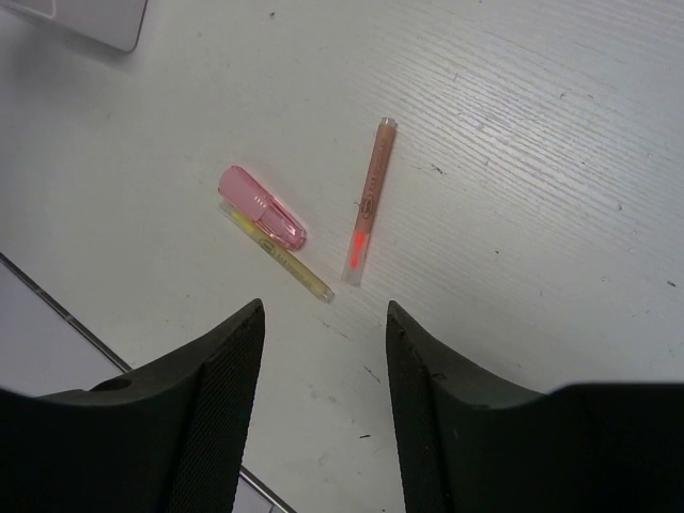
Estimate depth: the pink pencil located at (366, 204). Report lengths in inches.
11.6 inches
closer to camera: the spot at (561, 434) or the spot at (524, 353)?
The spot at (561, 434)
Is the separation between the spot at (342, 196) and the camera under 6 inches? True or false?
False
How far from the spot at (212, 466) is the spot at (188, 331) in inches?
12.0 inches
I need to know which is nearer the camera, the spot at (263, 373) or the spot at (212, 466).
The spot at (212, 466)
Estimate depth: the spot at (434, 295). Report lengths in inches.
11.4 inches
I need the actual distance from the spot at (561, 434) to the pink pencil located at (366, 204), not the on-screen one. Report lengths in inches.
10.4 inches
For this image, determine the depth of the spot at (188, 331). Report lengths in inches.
14.7 inches
